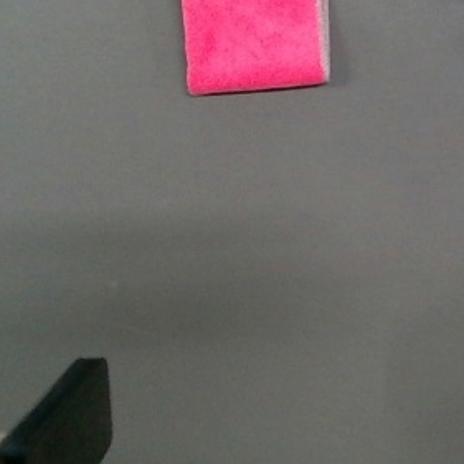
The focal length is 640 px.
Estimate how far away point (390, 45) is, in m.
0.559
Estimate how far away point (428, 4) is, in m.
0.553
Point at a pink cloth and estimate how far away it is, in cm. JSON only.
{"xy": [253, 7], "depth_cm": 53.9}
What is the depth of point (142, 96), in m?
0.568
